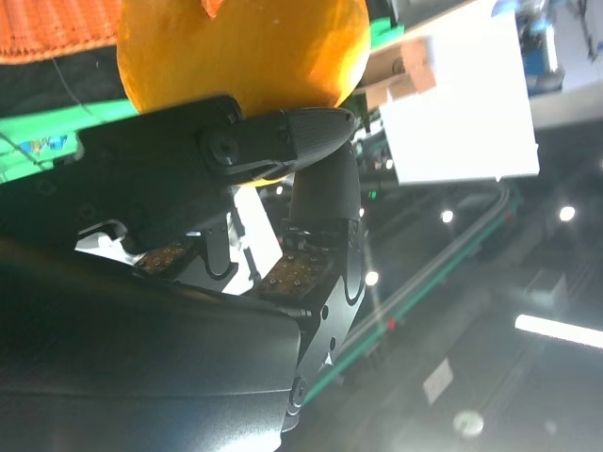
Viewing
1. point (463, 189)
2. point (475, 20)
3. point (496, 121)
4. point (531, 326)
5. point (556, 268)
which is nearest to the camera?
point (475, 20)

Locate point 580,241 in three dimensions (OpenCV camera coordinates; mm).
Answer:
(2883, 175, 3805)

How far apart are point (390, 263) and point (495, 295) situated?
4.957 ft

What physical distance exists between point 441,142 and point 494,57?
2.285ft

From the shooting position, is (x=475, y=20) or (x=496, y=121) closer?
(x=475, y=20)

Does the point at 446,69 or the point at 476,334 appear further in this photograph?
the point at 476,334

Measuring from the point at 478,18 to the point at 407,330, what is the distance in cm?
265.0

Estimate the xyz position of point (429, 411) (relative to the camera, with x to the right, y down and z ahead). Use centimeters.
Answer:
(90.9, 137.5, 268.4)

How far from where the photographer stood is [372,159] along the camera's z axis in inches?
257.80

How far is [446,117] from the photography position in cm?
270.5

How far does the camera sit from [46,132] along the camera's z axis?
77.4cm

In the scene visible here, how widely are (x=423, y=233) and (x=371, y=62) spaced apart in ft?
11.04

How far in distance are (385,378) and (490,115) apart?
2219mm

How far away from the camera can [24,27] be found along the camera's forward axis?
13.68 inches

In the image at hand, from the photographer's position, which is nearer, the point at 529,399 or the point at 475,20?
the point at 475,20

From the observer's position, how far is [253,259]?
1037 mm

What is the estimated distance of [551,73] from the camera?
101.26 inches

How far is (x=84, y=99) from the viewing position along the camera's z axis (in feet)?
2.54

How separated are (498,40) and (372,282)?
299.6 cm

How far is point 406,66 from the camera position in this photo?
2396mm

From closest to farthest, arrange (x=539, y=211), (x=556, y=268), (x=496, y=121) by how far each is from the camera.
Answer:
(x=496, y=121) → (x=556, y=268) → (x=539, y=211)

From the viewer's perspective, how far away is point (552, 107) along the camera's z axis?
16.074ft

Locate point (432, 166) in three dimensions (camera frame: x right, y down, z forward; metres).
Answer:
(1.040, -0.481, 3.000)
